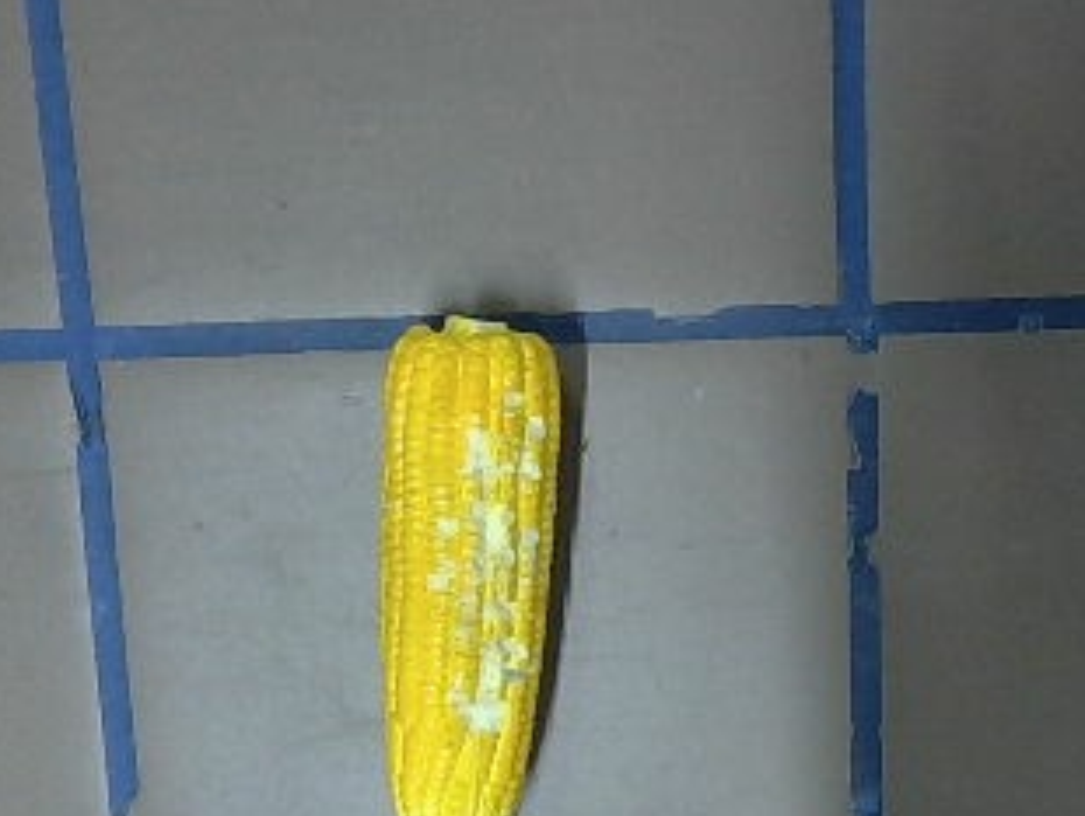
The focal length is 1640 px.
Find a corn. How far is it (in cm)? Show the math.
Pixel: (470, 478)
Endpoints: (382, 614), (543, 619)
Span in pixels = sqrt((543 - 382)^2 + (619 - 614)^2) = 161 px
Actual span: about 4.6 cm
Depth = focal length * actual span / span in pixels = 1640 * 4.6 / 161 = 46.9 cm
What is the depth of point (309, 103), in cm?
47.9
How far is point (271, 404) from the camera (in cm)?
49.8
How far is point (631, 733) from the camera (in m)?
0.519
